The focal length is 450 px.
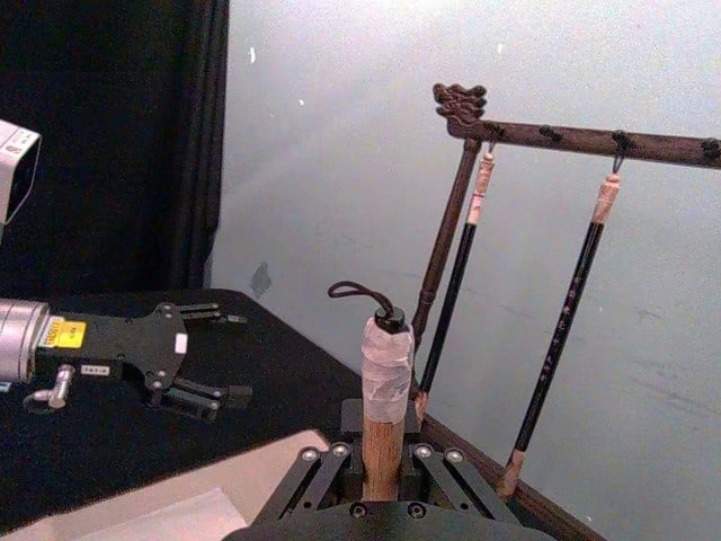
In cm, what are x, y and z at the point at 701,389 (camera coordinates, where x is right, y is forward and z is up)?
(28.1, 35.9, -9.7)

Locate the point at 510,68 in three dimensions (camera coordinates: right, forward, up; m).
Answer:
(0.162, 0.467, 0.215)

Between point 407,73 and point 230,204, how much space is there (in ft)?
1.624

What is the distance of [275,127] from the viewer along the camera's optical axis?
31.12 inches

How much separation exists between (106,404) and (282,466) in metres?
0.205

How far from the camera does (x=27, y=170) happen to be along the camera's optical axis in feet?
0.797

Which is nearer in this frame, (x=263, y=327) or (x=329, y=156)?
(x=329, y=156)

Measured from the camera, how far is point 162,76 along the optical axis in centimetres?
85.5

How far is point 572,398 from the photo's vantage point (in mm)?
434

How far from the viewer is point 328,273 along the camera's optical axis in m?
0.701

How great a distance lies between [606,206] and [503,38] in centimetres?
30.5

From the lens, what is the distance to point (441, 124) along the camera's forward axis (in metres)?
0.535

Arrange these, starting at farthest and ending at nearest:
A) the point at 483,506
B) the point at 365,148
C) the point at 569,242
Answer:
1. the point at 365,148
2. the point at 569,242
3. the point at 483,506

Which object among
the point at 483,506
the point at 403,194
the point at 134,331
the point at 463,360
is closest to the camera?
the point at 483,506

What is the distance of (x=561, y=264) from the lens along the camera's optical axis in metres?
0.438

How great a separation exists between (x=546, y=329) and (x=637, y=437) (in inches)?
4.76

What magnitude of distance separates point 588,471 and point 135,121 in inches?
35.70

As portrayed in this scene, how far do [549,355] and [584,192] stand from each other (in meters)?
0.213

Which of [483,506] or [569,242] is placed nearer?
[483,506]

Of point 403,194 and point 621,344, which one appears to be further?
point 403,194

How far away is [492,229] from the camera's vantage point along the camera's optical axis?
1.611 ft

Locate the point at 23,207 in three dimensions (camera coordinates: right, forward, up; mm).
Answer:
(-574, 753, 108)

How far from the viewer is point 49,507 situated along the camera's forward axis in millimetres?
336
